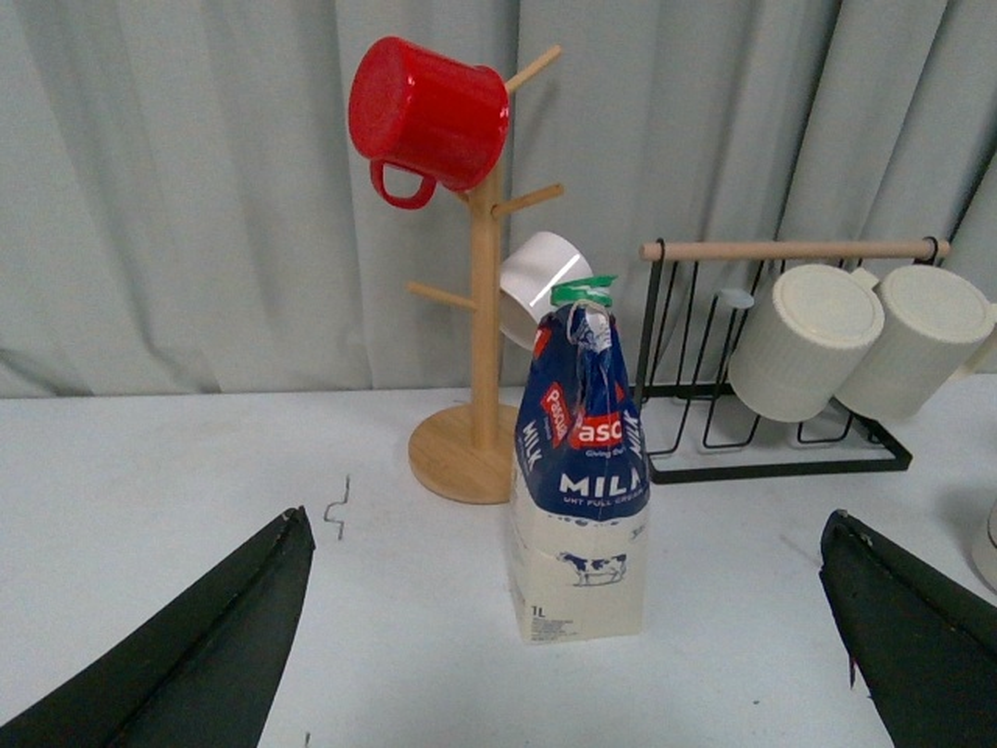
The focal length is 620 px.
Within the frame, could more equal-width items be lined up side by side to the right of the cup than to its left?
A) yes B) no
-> B
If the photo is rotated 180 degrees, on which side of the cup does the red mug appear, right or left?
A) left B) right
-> B
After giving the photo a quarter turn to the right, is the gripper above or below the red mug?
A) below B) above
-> A
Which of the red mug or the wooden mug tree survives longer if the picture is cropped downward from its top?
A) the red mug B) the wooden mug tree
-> B
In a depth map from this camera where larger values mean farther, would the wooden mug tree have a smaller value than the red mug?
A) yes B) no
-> B
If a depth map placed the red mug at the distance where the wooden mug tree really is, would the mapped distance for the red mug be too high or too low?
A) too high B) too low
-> A
